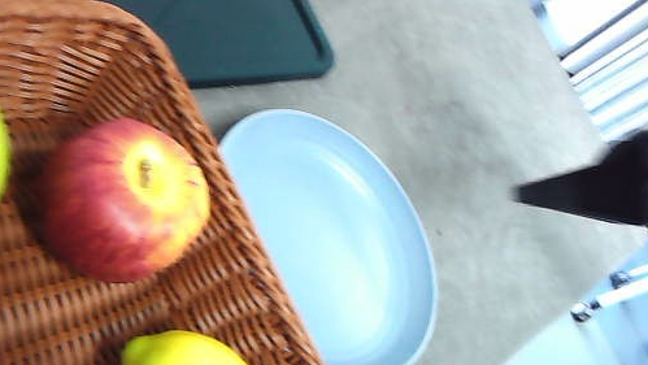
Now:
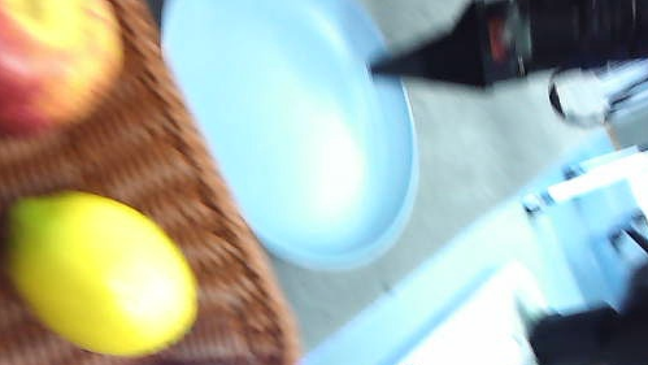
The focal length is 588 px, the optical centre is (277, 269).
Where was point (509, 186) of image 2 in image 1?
[556, 300]
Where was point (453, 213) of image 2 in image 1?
[504, 331]
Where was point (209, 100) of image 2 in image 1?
[277, 238]
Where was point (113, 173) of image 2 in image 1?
[201, 309]
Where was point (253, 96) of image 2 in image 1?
[314, 232]
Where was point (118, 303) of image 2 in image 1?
out of view
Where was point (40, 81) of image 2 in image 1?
[154, 242]
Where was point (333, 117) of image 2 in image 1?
[385, 246]
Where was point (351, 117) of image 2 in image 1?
[401, 245]
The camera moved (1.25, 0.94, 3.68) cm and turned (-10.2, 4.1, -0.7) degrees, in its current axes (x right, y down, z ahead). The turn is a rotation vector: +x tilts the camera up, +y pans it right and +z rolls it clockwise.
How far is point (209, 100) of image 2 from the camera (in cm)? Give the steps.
Match in image 1: (277, 238)
Lens distortion: small
With the camera's turn undone = (277, 238) rotated by (10.2, -4.1, 0.7) degrees = (235, 130)
Shift in y = 130 - 100 = 30 px
Pixels from centre = 130 - 269 = -139 px
Depth = (focal length * move down - pixels from centre * move ahead) / shift = (588 * 0.94 - (-139) * 3.68) / 30 = (552.72 - (-511.52)) / 30 = 1064.24 / 30 = 35.5 cm
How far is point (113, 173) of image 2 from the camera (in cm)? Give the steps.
Match in image 1: (201, 309)
Lens distortion: small
With the camera's turn undone = (201, 309) rotated by (10.2, -4.1, 0.7) degrees = (157, 203)
Shift in x = 157 - 113 = 44 px
Pixels from centre = 157 - 277 = -120 px
Depth = (focal length * move right - pixels from centre * move ahead) / shift = (588 * 1.25 - (-120) * 3.68) / 44 = (735 - (-441.6)) / 44 = 1176.6 / 44 = 26.7 cm
